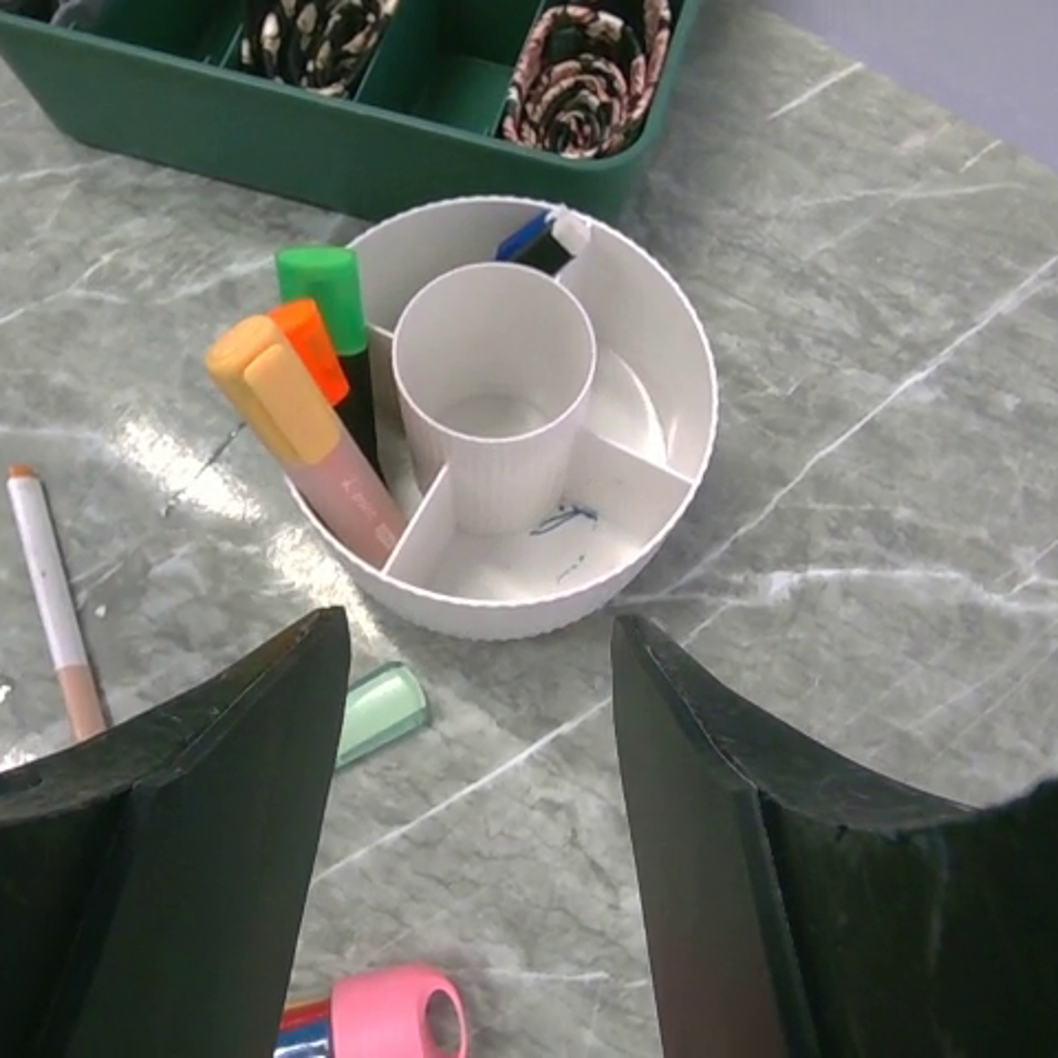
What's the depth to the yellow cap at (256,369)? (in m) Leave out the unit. 0.240
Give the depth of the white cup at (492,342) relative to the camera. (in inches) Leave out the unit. 11.7
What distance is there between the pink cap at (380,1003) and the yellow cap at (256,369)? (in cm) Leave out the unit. 20.6
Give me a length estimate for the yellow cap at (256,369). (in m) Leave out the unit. 0.045
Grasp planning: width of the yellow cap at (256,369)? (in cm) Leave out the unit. 2.2
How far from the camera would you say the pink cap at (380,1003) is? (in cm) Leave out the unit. 28.2
